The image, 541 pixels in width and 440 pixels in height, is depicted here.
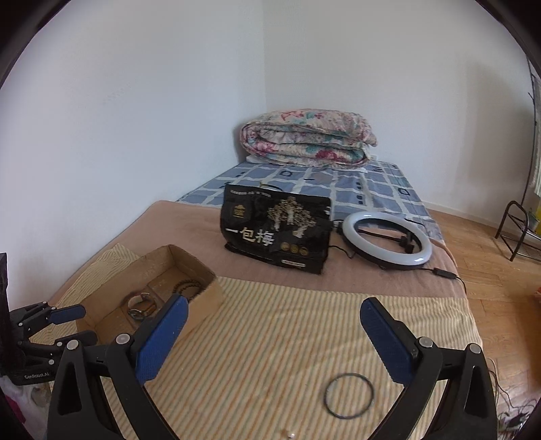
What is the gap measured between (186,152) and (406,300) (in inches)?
35.99

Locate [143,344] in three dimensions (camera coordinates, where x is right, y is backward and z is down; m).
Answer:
(-0.049, -0.061, 0.042)

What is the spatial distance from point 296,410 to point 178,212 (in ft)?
2.090

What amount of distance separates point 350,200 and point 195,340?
2.215 ft

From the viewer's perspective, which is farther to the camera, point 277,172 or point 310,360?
point 277,172

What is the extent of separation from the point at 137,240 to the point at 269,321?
0.450 m

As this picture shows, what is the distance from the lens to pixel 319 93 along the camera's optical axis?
1.220m

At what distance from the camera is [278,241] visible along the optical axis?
16.20 inches

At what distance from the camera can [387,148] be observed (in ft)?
4.150

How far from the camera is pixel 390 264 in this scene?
38.3 cm

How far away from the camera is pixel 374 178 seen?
969mm

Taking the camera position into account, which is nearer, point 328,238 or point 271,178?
point 328,238

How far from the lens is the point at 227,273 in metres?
0.415

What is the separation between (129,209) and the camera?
585 millimetres

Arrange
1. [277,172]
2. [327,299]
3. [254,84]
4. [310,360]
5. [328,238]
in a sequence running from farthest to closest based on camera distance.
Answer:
[254,84] > [277,172] > [328,238] > [327,299] > [310,360]

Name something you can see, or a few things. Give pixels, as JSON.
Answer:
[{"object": "black ring", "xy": [350, 396]}]

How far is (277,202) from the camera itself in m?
0.394

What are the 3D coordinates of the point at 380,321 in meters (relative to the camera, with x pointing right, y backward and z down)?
(0.049, -0.079, 0.039)
